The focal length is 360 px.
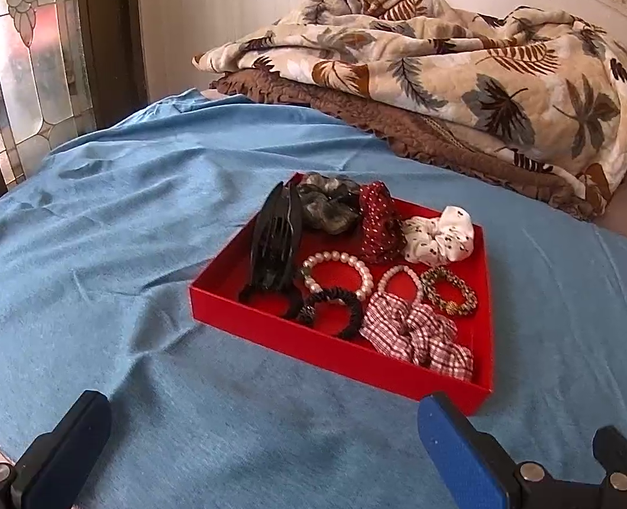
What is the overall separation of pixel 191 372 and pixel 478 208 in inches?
18.20

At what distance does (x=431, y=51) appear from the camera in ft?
1.949

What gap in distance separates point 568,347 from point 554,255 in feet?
0.595

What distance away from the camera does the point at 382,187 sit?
14.10 inches

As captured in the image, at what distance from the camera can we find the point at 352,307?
11.67 inches

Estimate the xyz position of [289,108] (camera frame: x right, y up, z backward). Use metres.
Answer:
(-0.039, 0.282, -0.660)

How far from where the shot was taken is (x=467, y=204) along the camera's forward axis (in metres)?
0.512

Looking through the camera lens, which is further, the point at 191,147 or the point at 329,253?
the point at 191,147

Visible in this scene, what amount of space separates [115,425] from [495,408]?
0.281 metres

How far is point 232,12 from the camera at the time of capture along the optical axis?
90.1 centimetres

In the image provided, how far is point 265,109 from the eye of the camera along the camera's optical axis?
2.160ft

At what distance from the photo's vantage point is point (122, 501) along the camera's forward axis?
0.162 meters

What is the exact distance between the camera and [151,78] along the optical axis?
108.6 centimetres

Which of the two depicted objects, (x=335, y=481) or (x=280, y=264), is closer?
(x=335, y=481)

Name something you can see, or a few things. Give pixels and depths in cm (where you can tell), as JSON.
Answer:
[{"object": "red tray", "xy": [328, 347], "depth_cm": 24.5}, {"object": "black hair clip", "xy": [275, 253], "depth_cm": 32.1}, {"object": "checked scrunchie", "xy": [417, 339], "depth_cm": 24.5}, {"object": "gold bead bracelet", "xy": [449, 291]}, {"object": "black hair tie", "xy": [334, 309]}, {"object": "pearl bracelet", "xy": [337, 274]}]

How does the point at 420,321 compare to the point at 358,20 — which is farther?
the point at 358,20

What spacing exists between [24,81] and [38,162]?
0.798ft

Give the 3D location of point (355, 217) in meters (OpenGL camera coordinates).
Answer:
(0.043, 0.038, -0.372)
